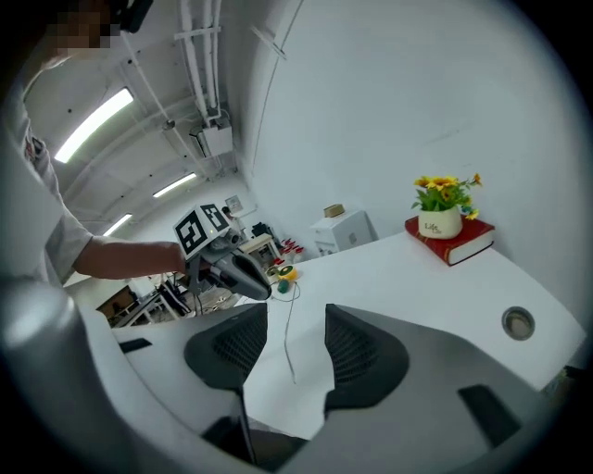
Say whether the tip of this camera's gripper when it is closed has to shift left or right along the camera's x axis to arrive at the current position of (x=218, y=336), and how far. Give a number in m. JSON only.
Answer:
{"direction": "left", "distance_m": 0.031}

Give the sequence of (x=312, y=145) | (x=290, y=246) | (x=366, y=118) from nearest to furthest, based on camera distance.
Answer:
(x=366, y=118)
(x=312, y=145)
(x=290, y=246)

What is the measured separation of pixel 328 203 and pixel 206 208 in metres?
1.10

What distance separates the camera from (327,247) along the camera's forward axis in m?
0.92

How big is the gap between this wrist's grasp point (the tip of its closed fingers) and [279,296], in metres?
0.44

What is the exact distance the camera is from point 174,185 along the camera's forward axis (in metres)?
2.75

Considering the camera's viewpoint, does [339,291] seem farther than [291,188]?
No

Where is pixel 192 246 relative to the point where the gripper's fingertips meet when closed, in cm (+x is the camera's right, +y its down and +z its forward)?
(-15.1, -3.7, 7.8)

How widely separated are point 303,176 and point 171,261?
1.31 metres

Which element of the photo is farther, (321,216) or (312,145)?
(321,216)

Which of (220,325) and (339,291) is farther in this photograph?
(339,291)

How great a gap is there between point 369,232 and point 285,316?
0.77 metres

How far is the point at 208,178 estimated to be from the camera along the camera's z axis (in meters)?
4.00

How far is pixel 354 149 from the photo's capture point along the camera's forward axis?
2.264 ft

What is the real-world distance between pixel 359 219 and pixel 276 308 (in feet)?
2.37

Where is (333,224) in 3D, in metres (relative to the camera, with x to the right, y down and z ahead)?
(0.218, -0.068, 0.808)

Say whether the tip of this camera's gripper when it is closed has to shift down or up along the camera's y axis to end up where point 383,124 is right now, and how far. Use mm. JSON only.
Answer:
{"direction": "up", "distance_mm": 559}

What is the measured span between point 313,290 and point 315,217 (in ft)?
3.77

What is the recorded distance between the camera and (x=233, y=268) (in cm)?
21.8

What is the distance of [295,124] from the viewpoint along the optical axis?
39.40 inches

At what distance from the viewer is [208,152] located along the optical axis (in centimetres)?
254.8

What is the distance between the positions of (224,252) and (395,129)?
77.0 centimetres

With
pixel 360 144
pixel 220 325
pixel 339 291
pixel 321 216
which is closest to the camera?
pixel 220 325

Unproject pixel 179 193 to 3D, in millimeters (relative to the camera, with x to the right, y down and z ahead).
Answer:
(-3975, -1432, 3841)

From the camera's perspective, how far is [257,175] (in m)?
2.81

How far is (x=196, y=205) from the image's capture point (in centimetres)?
18.5

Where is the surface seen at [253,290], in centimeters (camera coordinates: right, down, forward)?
(-7.0, 9.0, 21.6)
